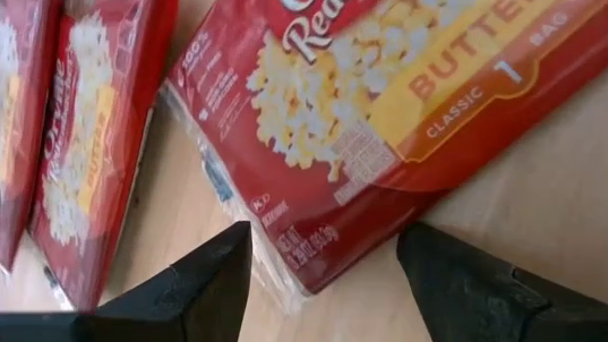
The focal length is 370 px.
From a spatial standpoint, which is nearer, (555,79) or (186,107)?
(555,79)

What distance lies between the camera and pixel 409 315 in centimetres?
9.4

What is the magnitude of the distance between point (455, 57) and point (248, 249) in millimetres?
69

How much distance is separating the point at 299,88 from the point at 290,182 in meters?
0.026

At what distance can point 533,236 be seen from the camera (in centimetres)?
8.0

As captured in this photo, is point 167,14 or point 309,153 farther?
point 167,14

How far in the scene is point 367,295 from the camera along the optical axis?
100 mm

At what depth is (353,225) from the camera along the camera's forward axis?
0.095 m

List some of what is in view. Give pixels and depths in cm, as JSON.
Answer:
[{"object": "lone popcorn bag", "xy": [409, 84], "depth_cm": 8.6}]

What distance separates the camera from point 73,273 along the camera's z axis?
16.7 cm

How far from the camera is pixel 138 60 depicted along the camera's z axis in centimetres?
13.8

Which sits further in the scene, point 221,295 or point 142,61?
point 142,61

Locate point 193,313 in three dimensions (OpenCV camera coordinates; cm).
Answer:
(-1.9, 2.4, 6.2)

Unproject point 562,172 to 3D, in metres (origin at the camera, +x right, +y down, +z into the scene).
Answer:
(0.054, 0.000, 0.077)

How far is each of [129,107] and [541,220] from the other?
0.140m

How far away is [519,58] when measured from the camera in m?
0.076

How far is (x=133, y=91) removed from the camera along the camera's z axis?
0.461 feet
